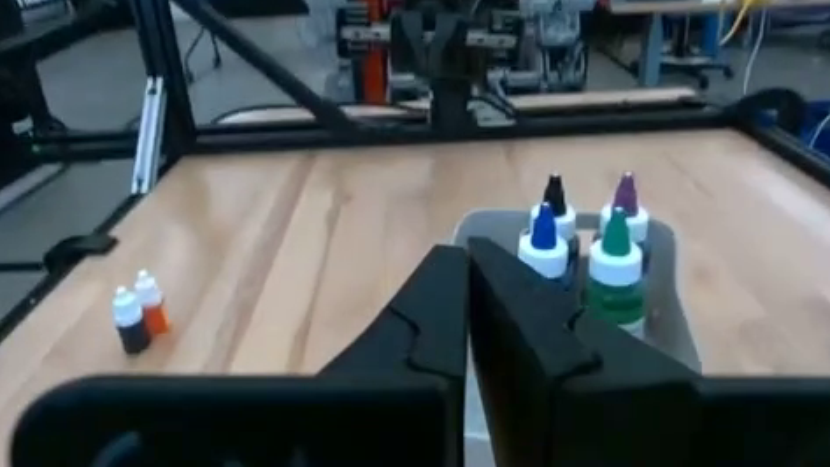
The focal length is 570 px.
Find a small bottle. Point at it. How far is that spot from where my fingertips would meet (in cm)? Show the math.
Where the fingertips would meet: pixel (465, 257), depth ≈ 10.9 cm
Small bottle: pixel (123, 306), depth ≈ 39.0 cm
Forward = object depth − fingertip depth = 39.0 − 10.9 = 28.1 cm
Right of the fingertips ≈ -20.8 cm
Down from the fingertips ≈ 8.2 cm
Total distance = √(forward² + right² + down²) = √(28.1² + (-20.8)² + 8.2²) = 35.9 cm
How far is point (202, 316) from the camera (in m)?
0.43
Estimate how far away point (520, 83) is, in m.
2.24
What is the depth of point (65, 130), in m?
0.79
